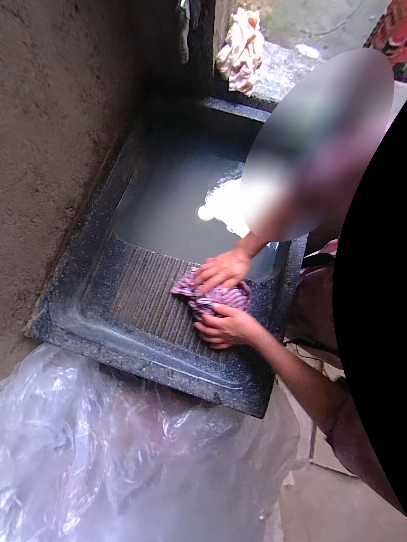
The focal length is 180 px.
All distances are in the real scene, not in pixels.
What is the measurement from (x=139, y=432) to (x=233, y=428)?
22.3 cm

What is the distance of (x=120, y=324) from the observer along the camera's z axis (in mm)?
499

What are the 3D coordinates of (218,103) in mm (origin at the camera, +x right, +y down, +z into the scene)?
(45, -504, 545)

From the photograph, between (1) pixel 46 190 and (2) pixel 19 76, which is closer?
(2) pixel 19 76

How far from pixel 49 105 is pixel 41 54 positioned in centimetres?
6.5

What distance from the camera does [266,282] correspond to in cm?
46.5

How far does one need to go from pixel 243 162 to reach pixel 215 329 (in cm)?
63.7

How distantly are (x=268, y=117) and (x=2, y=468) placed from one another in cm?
98.6

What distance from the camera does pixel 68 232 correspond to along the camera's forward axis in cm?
45.6

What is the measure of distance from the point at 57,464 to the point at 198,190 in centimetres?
89.7

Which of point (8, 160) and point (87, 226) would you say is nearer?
point (8, 160)

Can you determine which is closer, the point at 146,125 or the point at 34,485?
the point at 34,485

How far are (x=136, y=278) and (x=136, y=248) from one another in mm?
92

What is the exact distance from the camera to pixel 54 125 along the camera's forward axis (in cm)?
35.3

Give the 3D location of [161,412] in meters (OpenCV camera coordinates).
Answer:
(-0.100, 0.341, 0.437)

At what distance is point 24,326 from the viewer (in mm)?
420

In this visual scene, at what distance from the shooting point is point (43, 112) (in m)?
0.33

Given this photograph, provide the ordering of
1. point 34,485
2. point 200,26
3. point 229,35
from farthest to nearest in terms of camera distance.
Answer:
point 229,35, point 200,26, point 34,485

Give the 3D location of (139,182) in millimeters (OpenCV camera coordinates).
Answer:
(-214, -300, 611)

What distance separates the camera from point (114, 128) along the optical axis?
50.4 cm

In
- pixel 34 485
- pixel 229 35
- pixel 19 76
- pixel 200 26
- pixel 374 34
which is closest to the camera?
pixel 19 76

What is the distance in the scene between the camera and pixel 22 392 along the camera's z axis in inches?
14.55

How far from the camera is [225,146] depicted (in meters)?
0.65
